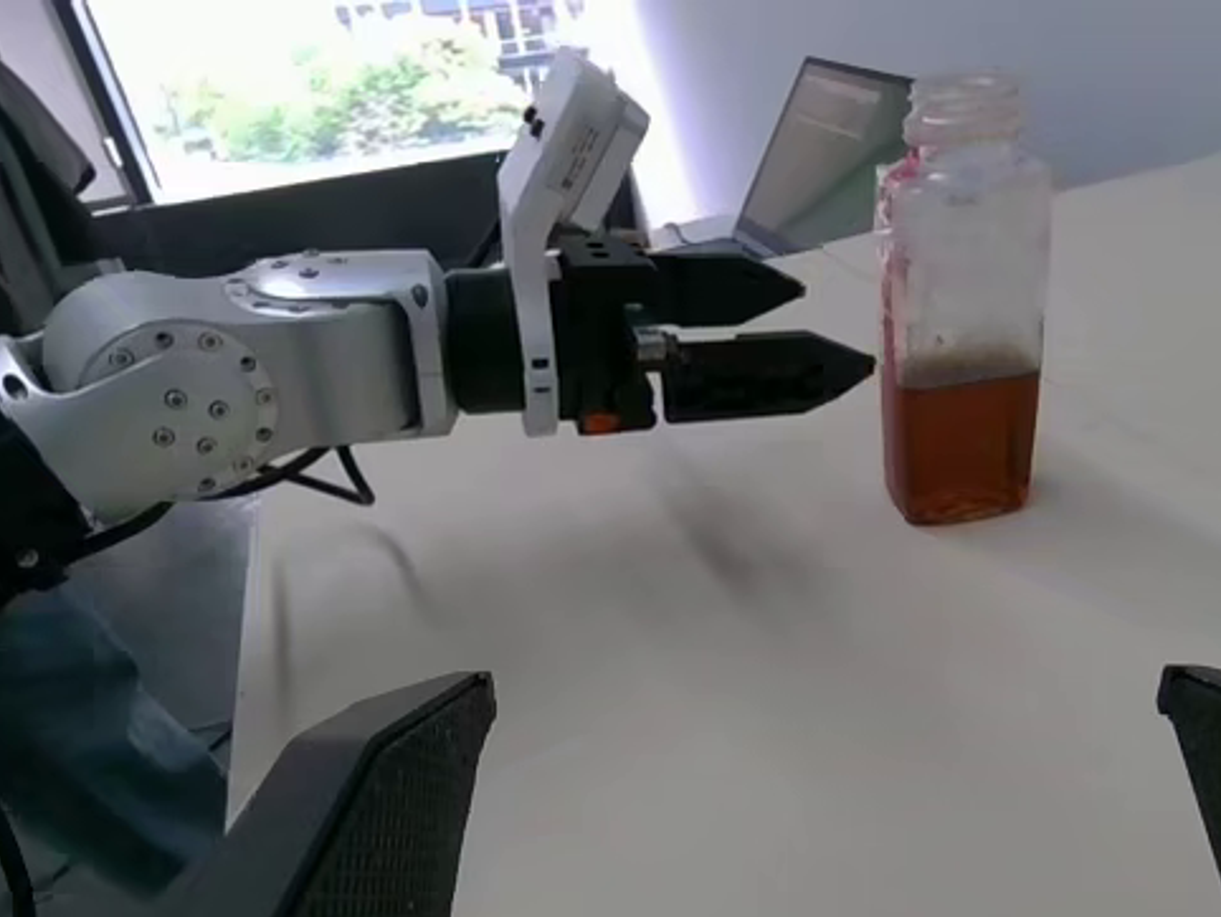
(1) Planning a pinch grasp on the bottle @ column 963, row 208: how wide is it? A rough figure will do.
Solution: 6 cm.
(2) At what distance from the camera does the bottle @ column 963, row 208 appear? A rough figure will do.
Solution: 33 cm.
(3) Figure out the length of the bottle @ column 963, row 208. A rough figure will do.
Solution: 16 cm.
